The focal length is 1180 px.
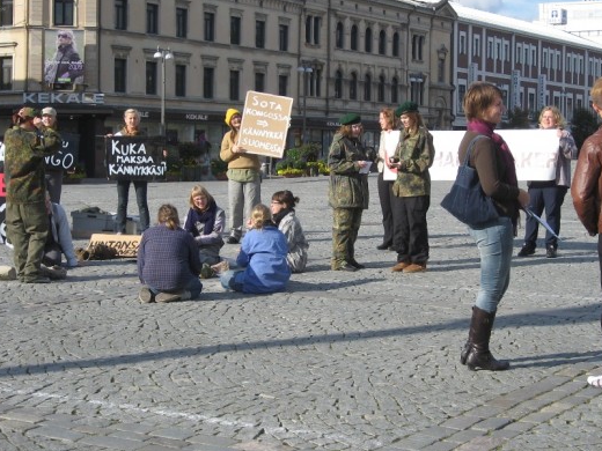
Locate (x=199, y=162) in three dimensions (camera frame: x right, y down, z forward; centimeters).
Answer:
(-438, -273, 5077)

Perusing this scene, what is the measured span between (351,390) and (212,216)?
629 centimetres

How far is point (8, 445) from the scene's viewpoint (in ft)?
19.2

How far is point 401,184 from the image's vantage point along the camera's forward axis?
12.9 metres

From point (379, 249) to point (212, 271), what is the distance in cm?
383

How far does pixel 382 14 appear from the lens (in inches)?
3108

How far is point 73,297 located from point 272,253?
6.27 ft

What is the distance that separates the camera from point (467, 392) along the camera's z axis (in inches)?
278

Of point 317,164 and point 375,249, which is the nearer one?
point 375,249

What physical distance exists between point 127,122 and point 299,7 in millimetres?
56477

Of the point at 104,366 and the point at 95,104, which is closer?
the point at 104,366

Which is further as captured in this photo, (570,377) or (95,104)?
(95,104)

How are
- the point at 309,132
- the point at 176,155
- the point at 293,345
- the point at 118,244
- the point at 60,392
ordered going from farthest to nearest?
the point at 309,132
the point at 176,155
the point at 118,244
the point at 293,345
the point at 60,392

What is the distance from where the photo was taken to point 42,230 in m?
11.8

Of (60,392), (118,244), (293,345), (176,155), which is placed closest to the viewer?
(60,392)

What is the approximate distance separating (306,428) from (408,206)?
7.01m

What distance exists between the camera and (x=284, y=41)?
7135 centimetres

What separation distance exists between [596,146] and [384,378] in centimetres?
195

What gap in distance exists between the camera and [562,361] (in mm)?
8012

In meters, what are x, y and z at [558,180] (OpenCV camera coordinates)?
(3.29, -0.57, 14.97)

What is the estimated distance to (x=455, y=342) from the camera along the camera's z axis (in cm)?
869

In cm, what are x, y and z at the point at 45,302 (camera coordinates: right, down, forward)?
(-231, 70, 1066)

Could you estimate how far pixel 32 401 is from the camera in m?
6.76
